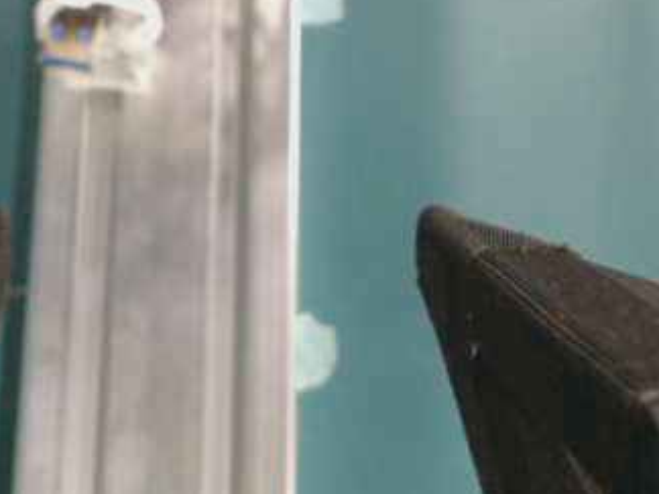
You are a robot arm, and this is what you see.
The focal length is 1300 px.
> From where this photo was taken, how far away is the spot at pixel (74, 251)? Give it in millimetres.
296
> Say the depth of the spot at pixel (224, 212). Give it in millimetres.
302
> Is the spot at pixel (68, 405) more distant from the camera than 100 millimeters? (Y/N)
Y
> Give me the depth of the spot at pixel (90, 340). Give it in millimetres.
292
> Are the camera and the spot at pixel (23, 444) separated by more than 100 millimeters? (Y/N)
Y
